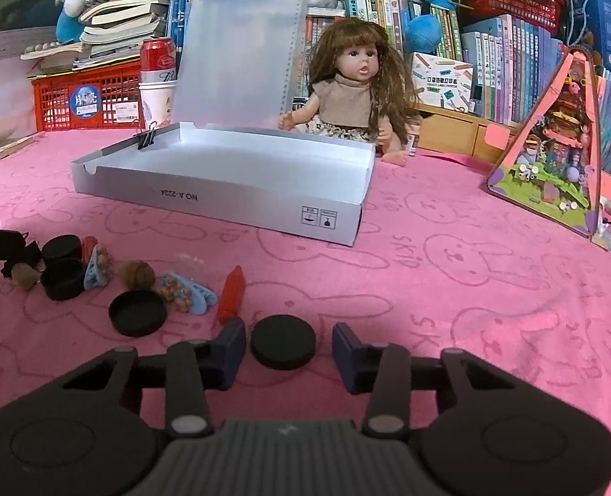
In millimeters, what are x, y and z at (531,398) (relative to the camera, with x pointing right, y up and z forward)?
(51, -33, 57)

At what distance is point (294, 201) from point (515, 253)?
0.220 metres

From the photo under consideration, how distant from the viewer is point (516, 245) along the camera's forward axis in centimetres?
29.8

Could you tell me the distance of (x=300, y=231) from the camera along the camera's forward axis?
26.1 centimetres

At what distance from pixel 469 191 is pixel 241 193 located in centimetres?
32.8

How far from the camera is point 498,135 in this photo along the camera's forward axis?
423 millimetres

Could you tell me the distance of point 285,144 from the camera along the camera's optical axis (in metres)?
0.453

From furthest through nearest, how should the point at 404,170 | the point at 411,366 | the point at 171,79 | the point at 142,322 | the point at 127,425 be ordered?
the point at 171,79 > the point at 404,170 > the point at 142,322 > the point at 411,366 > the point at 127,425

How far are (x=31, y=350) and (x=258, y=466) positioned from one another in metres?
0.170

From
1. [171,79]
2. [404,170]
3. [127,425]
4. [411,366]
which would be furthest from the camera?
[171,79]

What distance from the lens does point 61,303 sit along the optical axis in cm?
16.8

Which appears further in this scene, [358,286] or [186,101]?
[186,101]

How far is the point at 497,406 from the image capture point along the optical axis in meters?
0.057

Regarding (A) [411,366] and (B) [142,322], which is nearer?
(A) [411,366]

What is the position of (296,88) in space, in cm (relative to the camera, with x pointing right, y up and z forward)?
(-1.3, 26.7, 52.2)

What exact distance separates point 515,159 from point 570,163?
0.288 ft

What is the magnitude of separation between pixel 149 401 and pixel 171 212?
19.2 centimetres

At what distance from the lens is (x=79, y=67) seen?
0.529m

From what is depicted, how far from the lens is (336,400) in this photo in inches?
5.63

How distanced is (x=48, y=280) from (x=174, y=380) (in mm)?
172

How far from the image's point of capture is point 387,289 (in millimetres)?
220

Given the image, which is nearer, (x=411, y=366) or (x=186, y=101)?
(x=411, y=366)

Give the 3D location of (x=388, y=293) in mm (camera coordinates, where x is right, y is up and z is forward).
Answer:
(55, -30, 216)
